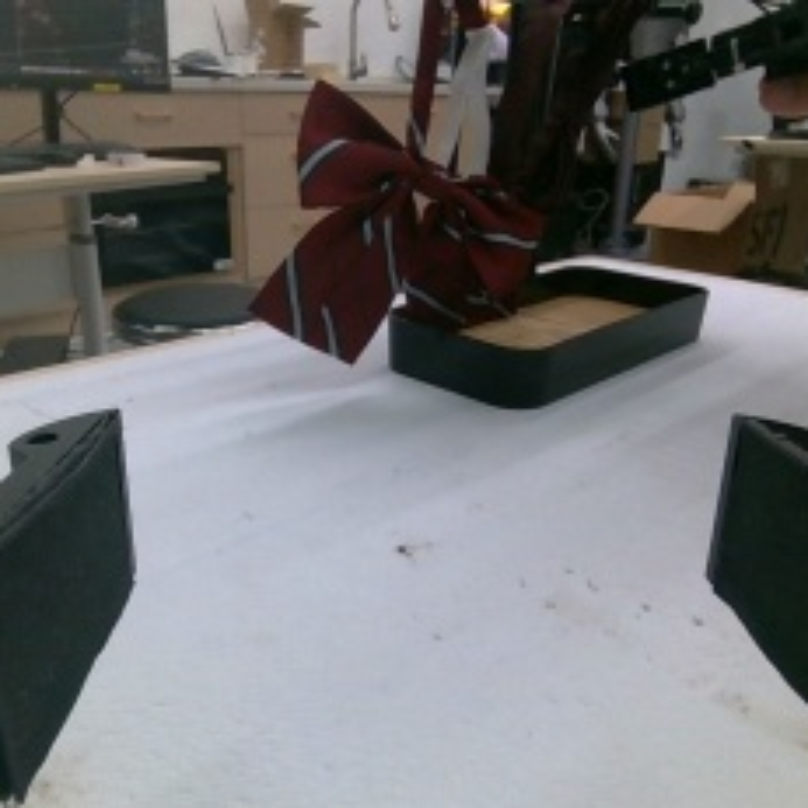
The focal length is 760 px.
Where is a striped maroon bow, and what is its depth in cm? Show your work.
Position in the image: (445, 253)
Edge pixels: (323, 217), (529, 272)
Size in the image = sqrt((529 - 323)**2 + (272 - 217)**2) = 213 px
Actual size ~ 10.4 cm
Distance from the camera = focal length * actual size / size in the image = 760 * 10.4 / 213 = 37.1 cm
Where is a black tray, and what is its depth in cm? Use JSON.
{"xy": [508, 376], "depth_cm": 35.6}
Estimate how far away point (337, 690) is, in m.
0.189
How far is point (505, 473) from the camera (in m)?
0.298
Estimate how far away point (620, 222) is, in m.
3.383
